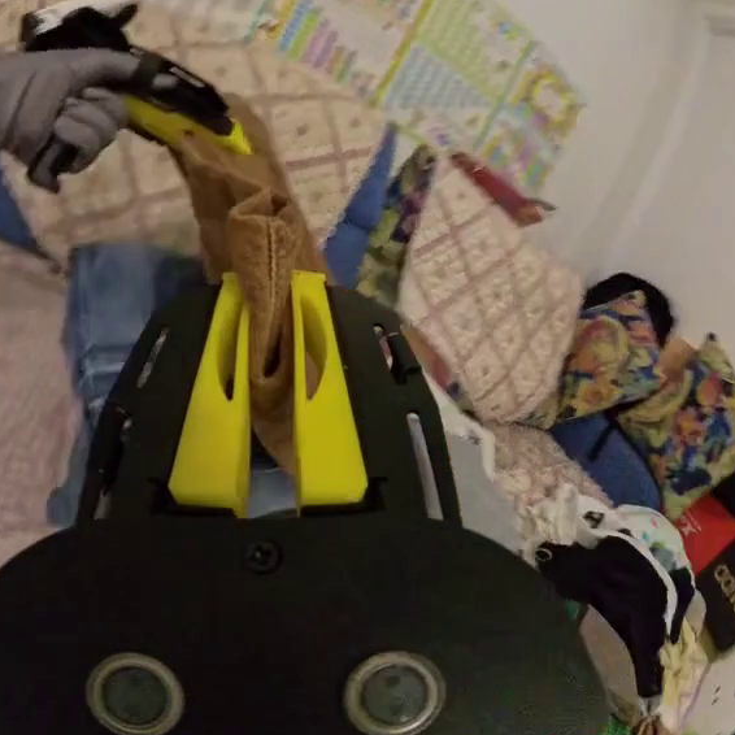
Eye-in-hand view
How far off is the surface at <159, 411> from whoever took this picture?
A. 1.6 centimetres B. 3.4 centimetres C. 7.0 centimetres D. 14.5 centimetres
C. 7.0 centimetres

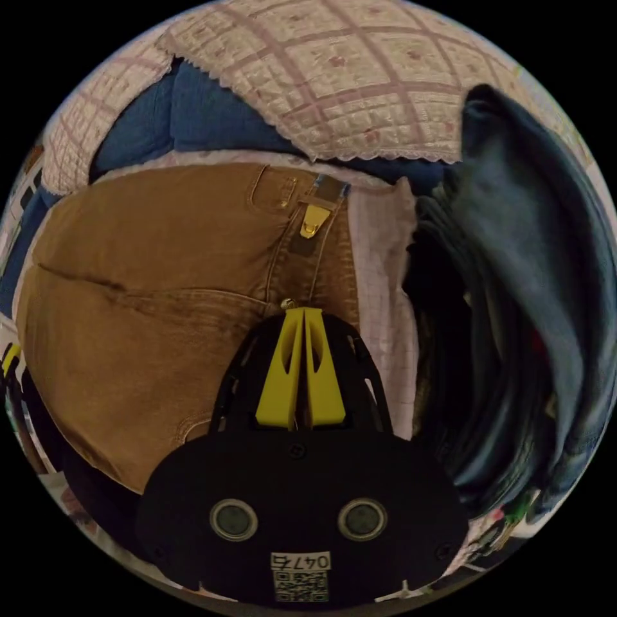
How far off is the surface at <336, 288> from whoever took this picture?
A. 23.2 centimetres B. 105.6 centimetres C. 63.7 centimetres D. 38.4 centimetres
A. 23.2 centimetres

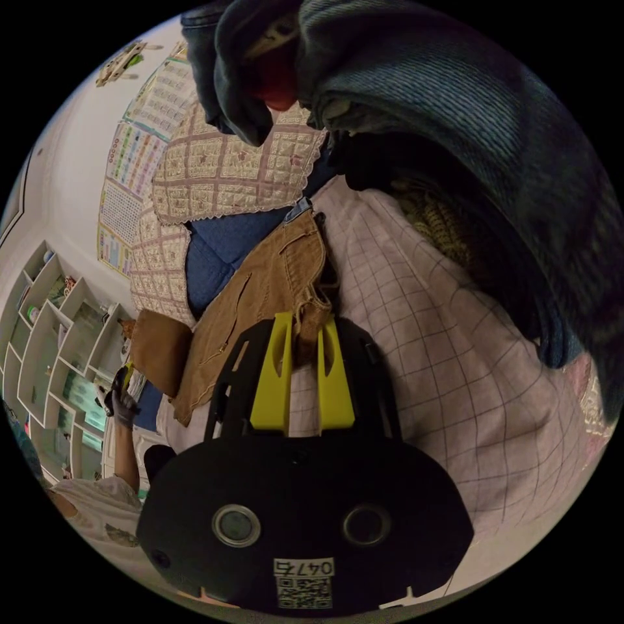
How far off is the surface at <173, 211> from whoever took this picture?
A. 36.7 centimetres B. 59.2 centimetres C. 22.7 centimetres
B. 59.2 centimetres

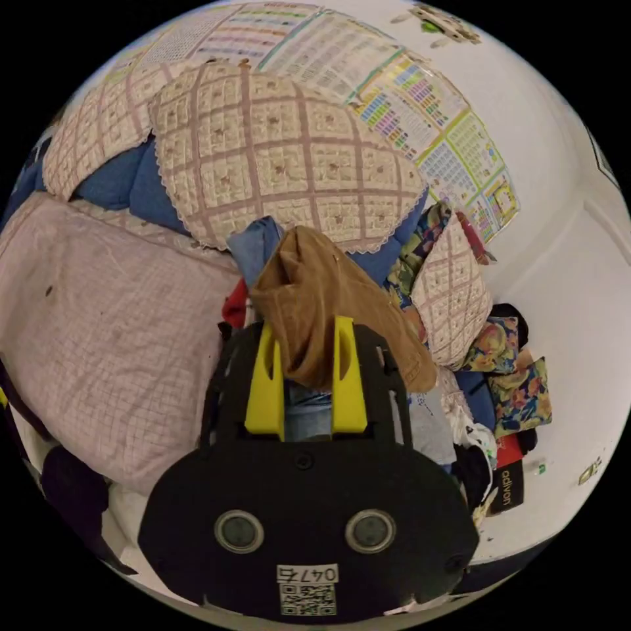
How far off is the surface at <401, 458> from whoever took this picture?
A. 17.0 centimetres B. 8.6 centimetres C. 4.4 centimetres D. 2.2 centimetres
C. 4.4 centimetres

